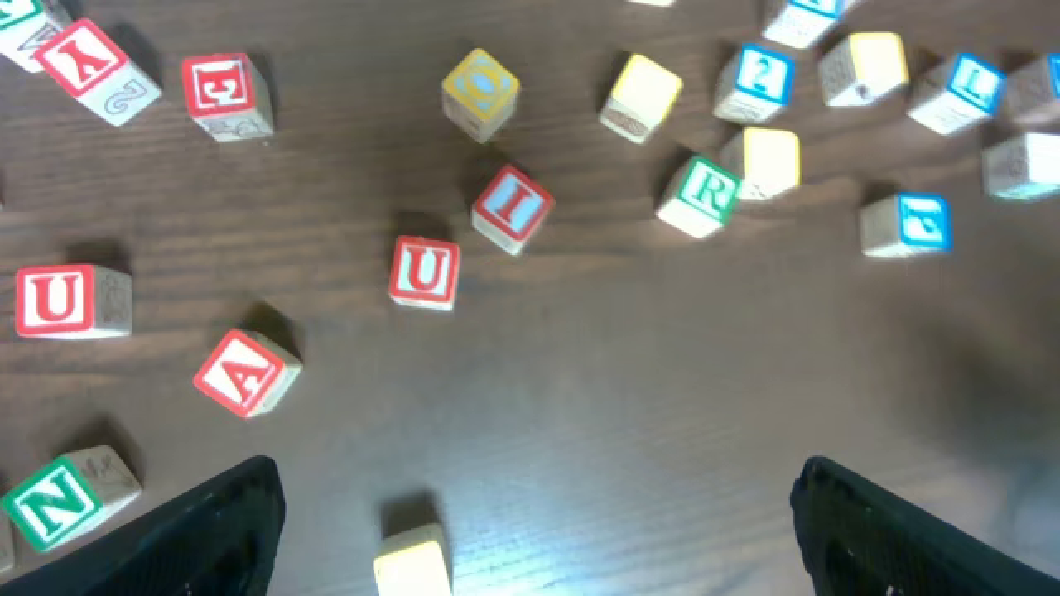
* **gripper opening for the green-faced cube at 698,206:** 3.4 cm.
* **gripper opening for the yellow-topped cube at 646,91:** 3.1 cm.
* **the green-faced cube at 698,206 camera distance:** 27.9 cm.
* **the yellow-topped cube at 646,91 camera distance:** 28.3 cm.
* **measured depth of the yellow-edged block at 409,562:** 24.0 cm.
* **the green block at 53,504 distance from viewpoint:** 22.3 cm.
